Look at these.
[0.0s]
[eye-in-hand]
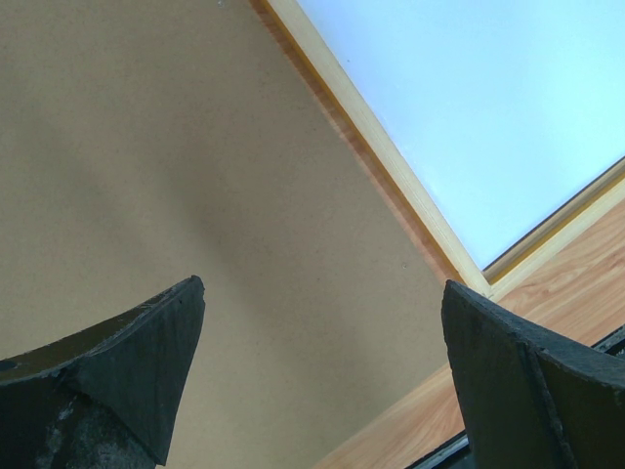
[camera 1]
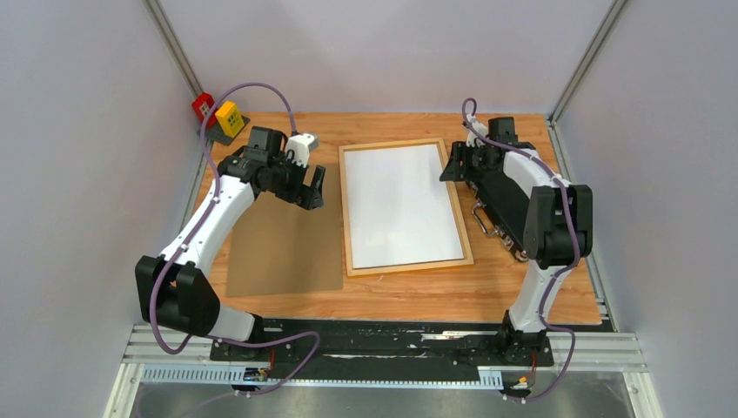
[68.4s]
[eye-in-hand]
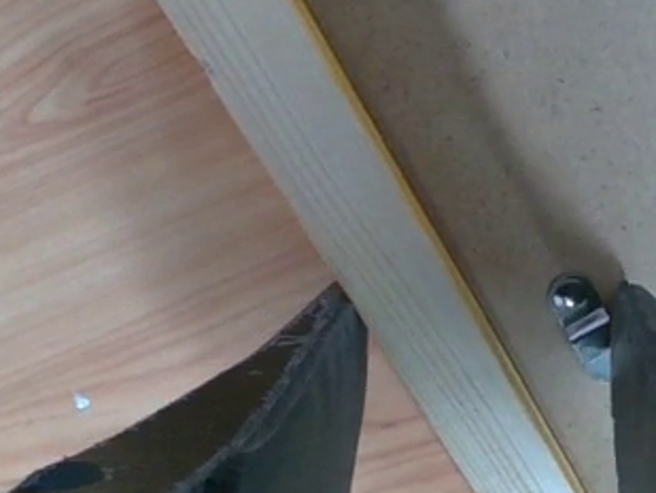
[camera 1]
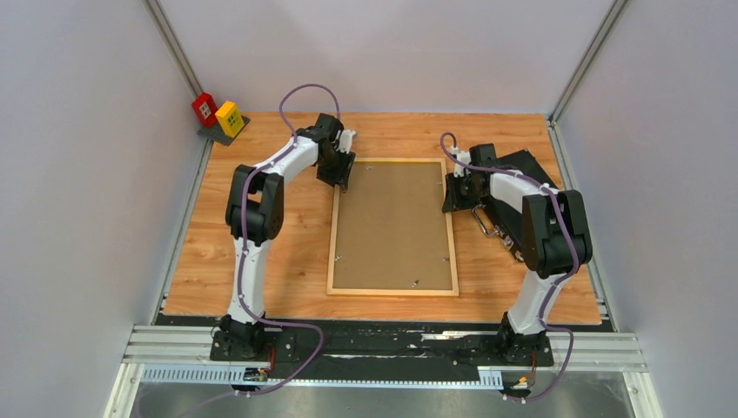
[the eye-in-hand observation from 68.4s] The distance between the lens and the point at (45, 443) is 17.2 cm.
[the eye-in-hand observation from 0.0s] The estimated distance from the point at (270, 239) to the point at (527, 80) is 22.1 cm.
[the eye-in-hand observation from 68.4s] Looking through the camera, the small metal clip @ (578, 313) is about 15.1 cm away.
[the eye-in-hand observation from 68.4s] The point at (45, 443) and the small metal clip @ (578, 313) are 9.5 cm apart.
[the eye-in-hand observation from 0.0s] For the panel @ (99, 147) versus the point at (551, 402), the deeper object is the panel @ (99, 147).
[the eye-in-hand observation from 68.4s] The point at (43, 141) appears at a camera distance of 14.3 cm.
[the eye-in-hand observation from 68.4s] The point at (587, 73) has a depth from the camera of 13.2 cm.
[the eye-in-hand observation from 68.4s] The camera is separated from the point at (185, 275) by 15.4 cm.
